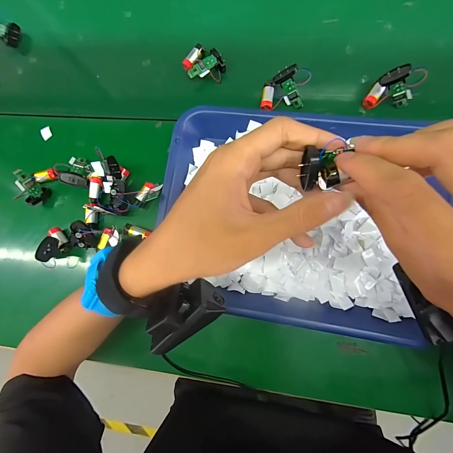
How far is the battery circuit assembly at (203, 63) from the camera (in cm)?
36.3
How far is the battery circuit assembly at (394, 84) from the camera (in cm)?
31.7
